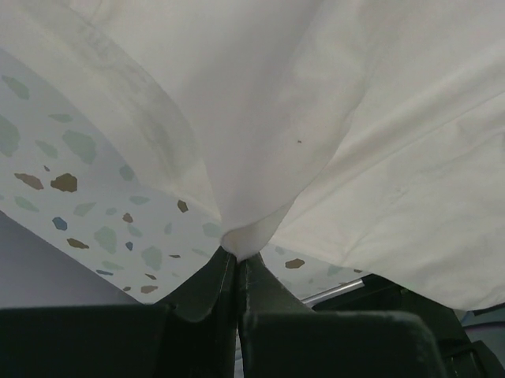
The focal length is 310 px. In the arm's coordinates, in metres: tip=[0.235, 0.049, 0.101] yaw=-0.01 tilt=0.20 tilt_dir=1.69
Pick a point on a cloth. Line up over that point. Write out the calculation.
Cloth: at (341, 122)
Going straight down, the gripper lands at: (248, 149)
Offset right in the picture ≈ 0.064 m
Offset up in the picture ≈ 0.023 m
Picture right, in the arm's axes = (cos(yaw), sin(yaw)) = (cos(-0.01), sin(-0.01)) = (1.000, -0.010)
Picture up, in the arm's axes = (-sin(yaw), cos(yaw)) = (0.010, 1.000)
Move = offset right × picture right + offset up × picture up = 0.064 × (1.000, -0.010) + 0.023 × (0.010, 1.000) = (0.064, 0.022) m
Goal = tip + move = (0.235, 0.049) + (0.064, 0.022) = (0.299, 0.071) m
Distance to move = √(0.064² + 0.022²) = 0.068 m
Already lined up (within 0.02 m)? 0.068 ≥ 0.02, so no
